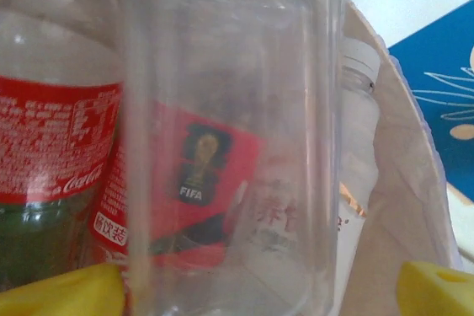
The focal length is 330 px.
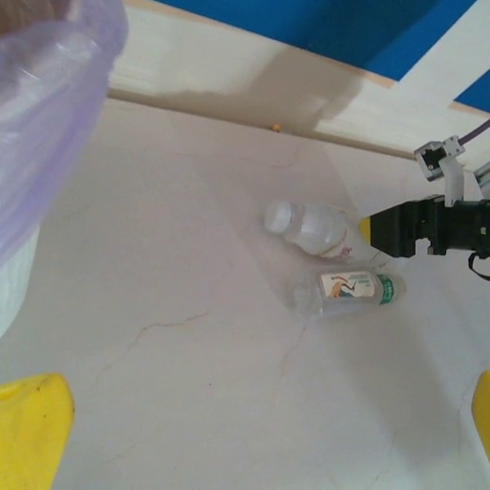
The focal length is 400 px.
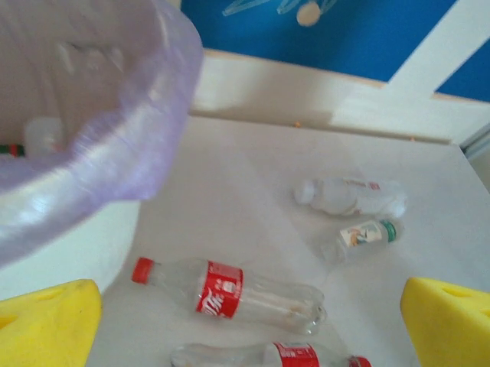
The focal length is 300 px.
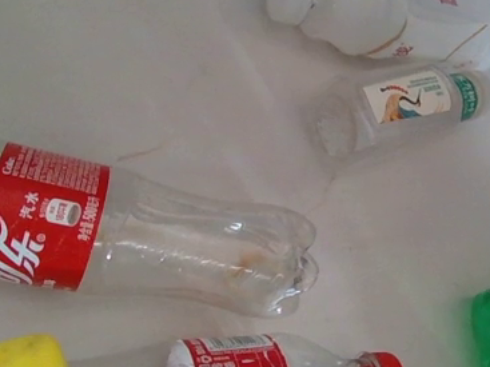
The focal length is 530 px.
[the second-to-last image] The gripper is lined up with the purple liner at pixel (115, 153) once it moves 5.8 centimetres to the left and 2.7 centimetres up.
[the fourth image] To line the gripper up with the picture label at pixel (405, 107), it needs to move 5.4 centimetres to the right.
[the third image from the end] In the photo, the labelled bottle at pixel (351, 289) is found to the right of the gripper.
